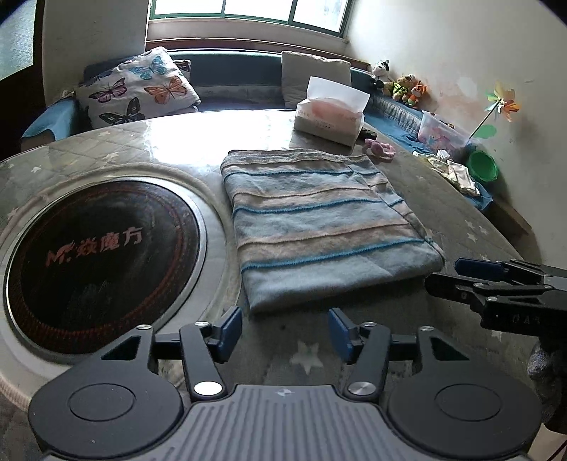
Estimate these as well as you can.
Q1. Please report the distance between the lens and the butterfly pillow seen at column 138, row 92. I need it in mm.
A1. approx. 1042 mm

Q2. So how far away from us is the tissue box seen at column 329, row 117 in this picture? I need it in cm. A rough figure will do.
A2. approx. 44 cm

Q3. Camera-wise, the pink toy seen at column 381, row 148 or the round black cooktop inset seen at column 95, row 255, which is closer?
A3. the round black cooktop inset

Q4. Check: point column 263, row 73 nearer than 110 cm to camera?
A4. no

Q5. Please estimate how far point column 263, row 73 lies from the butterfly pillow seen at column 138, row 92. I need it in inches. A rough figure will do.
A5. approx. 36 in

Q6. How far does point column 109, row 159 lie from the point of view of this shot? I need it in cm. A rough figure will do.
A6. approx. 31 cm

